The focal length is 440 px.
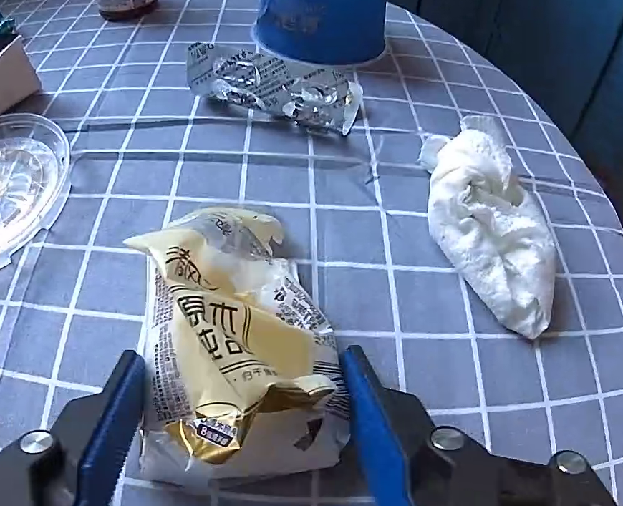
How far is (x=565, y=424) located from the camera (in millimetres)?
126

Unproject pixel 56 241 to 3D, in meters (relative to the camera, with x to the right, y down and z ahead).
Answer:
(-0.094, -0.004, 0.145)

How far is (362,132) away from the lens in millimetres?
198

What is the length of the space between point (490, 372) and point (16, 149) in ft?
0.73

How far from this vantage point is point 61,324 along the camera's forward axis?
127mm

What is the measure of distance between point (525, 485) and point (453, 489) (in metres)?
0.02

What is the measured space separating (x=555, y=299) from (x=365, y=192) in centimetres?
8.9

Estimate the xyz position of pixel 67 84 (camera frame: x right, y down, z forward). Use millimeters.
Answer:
(-132, -95, 204)

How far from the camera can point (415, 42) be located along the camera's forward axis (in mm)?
261

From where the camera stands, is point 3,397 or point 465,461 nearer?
point 465,461

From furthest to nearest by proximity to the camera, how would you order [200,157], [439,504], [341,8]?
1. [341,8]
2. [200,157]
3. [439,504]

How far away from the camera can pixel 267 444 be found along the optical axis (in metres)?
0.10

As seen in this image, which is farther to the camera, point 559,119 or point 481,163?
point 559,119

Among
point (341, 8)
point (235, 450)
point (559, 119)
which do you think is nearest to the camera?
point (235, 450)

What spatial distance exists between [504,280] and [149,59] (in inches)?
8.37

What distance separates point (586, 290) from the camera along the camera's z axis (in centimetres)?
16.0

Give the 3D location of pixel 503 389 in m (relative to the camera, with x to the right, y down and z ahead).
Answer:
(0.065, 0.045, 0.132)

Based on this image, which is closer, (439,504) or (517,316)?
(439,504)

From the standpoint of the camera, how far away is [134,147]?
0.585ft

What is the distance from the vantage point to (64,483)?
0.201ft

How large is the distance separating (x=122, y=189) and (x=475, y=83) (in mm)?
206

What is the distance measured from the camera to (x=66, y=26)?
9.72 inches

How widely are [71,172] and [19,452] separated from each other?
0.14 meters
